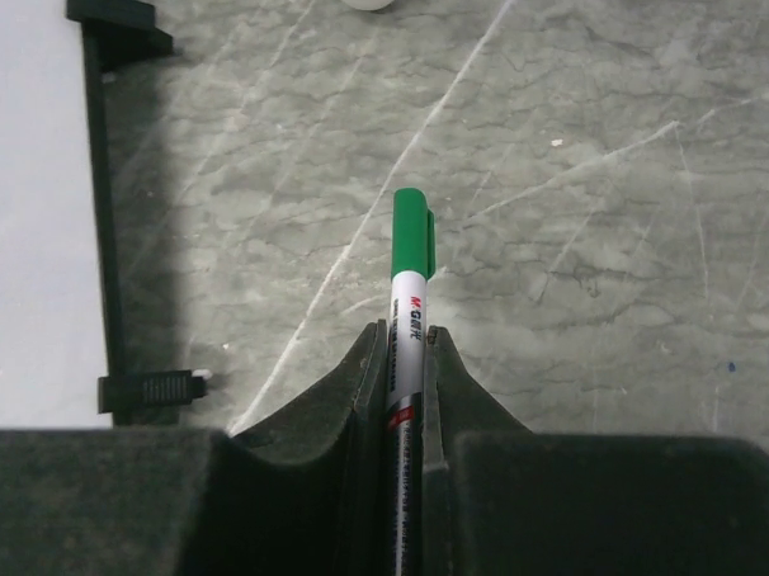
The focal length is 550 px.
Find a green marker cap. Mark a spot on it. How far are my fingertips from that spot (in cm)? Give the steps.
Where the fingertips would meet: pixel (409, 338), depth ~ 14.9 cm
Green marker cap: pixel (411, 215), depth ~ 18.0 cm
Ahead = object depth - fingertip depth = 18.0 - 14.9 = 3.1 cm
Right of the fingertips ~ -0.1 cm
Down from the fingertips ~ -3.6 cm
Total distance = sqrt(ahead**2 + right**2 + down**2) = sqrt(3.1**2 + (-0.1)**2 + (-3.6)**2) = 4.8 cm
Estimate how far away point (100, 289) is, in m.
0.207
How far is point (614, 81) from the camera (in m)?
0.219
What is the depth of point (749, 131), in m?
0.210
